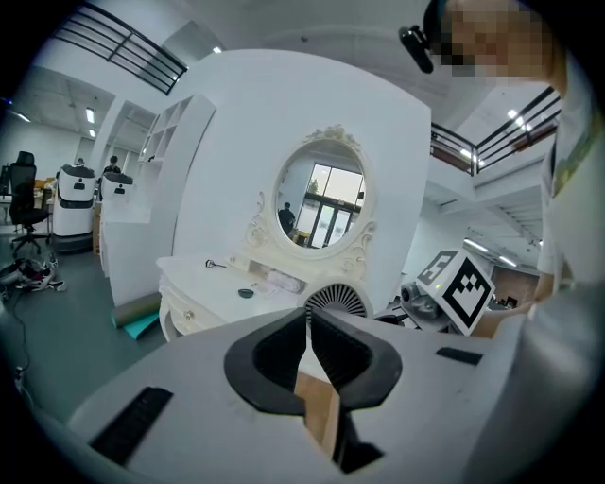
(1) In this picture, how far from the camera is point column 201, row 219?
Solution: Approx. 0.915 meters.
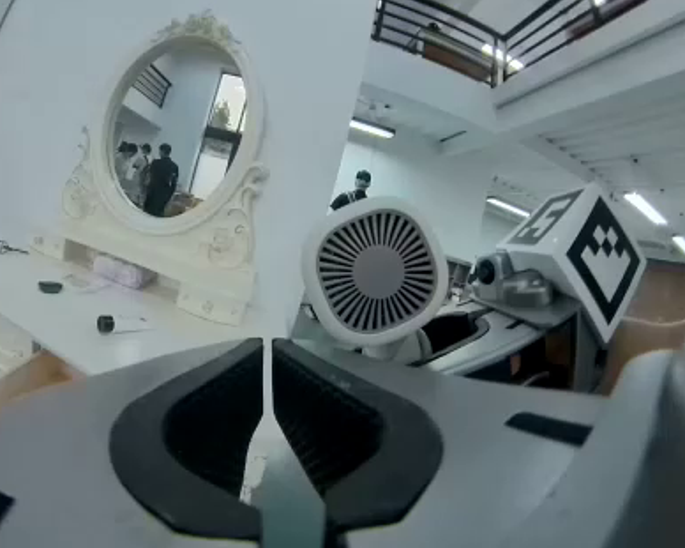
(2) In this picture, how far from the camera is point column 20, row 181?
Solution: Approx. 0.456 meters.
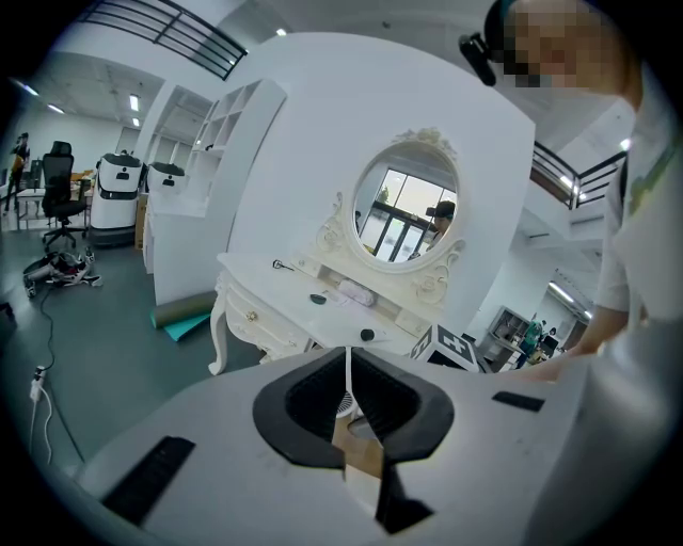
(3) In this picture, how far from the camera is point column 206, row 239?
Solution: Approx. 0.989 meters.
